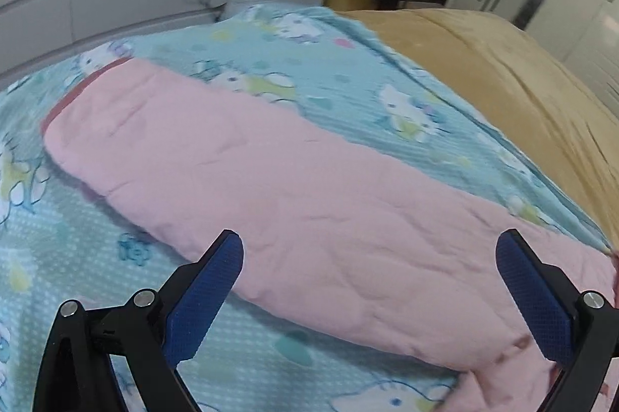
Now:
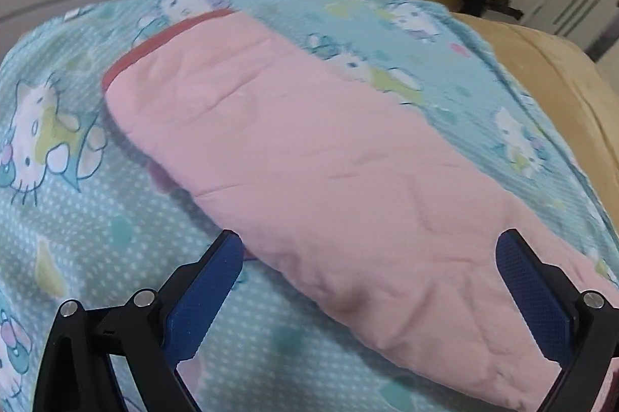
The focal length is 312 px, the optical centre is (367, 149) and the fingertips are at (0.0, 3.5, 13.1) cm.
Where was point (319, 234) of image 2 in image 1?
[199, 212]
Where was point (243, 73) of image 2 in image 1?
[135, 104]
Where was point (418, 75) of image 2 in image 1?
[294, 74]
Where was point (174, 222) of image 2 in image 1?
[98, 223]
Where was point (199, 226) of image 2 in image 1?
[115, 223]
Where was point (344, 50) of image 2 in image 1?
[226, 68]
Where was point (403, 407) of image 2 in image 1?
[301, 360]
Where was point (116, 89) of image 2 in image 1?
[50, 134]
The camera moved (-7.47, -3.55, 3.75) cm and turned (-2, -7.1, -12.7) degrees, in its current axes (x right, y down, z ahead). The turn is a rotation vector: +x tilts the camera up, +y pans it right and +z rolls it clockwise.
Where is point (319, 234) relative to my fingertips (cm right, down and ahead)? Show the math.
In image 1: (199, 212)
Lens distortion: too large to triangulate
Estimated depth ≈ 15.6 cm
Right of the camera ≈ -2.5 cm
Down from the camera ≈ 4.4 cm
From the fingertips = (right, down, depth) - fingertips = (-2.5, 4.4, 15.6) - (0.0, 3.5, 13.1) = (-2.5, 0.9, 2.5) cm
Between the fingers? no
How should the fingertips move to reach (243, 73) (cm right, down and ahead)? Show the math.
In image 1: (135, 104)
Lens distortion: too large to triangulate
Estimated depth ≈ 19.5 cm
Right of the camera ≈ -8.4 cm
Down from the camera ≈ -5.2 cm
From the fingertips = (right, down, depth) - fingertips = (-8.4, -5.2, 19.5) - (0.0, 3.5, 13.1) = (-8.4, -8.7, 6.4) cm
Between the fingers? no
